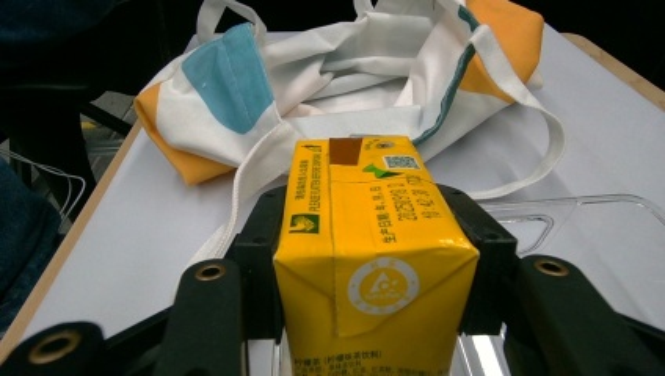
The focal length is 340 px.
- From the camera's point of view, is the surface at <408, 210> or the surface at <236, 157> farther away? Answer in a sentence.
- My answer is the surface at <236, 157>.
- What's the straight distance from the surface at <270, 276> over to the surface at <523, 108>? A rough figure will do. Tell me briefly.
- About 35 cm, straight-line.
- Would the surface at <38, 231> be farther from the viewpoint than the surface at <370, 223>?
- yes
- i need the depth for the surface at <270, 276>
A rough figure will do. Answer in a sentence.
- Its depth is about 7 cm.
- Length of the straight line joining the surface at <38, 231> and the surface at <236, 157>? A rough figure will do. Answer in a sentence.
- They're about 24 cm apart.
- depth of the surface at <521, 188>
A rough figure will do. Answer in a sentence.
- The depth is 26 cm.
